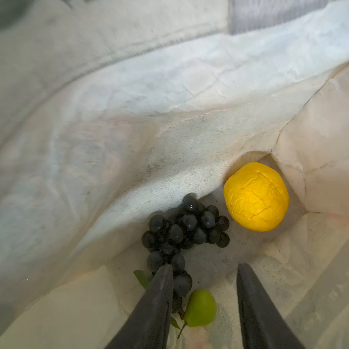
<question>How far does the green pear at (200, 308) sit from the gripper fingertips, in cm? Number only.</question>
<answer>15.4</answer>
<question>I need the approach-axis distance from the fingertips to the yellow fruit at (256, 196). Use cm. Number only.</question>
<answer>10.4</answer>
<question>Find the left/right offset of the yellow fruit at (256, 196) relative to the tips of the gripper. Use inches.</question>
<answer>right: 2.2</answer>
